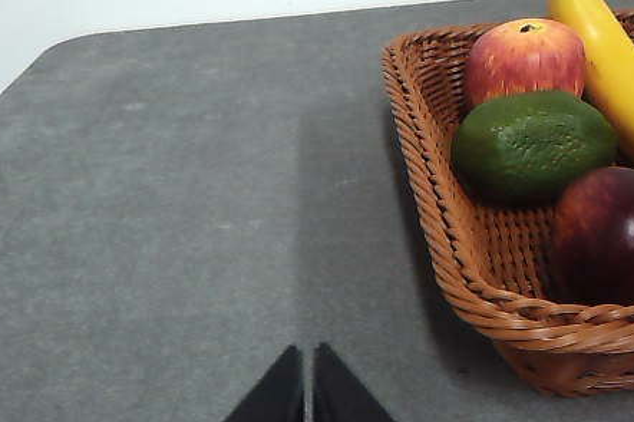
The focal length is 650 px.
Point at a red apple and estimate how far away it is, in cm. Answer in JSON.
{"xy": [524, 58], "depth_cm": 36.1}
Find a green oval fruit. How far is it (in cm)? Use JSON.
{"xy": [534, 144], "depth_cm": 31.4}
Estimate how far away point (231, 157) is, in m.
0.444
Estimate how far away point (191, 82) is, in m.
0.570
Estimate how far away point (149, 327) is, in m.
0.305
